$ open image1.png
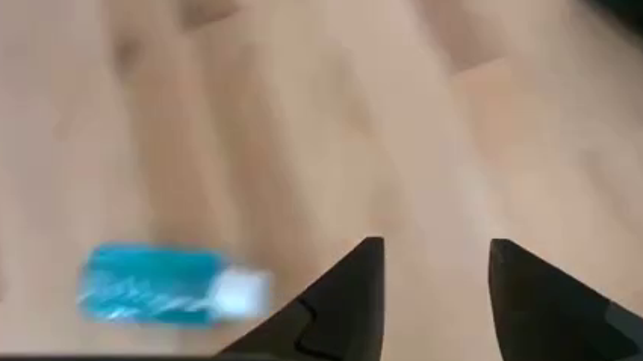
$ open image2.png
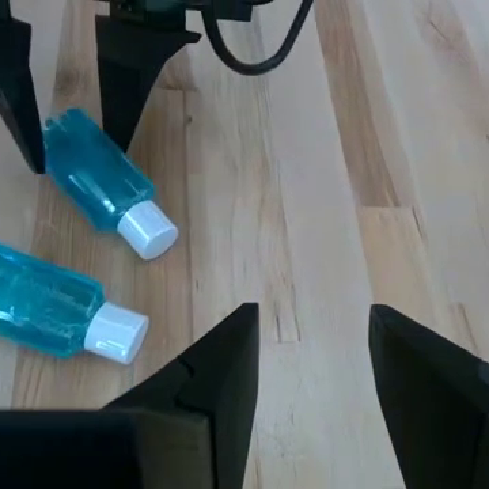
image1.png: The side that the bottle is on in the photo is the left.
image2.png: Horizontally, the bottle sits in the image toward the left.
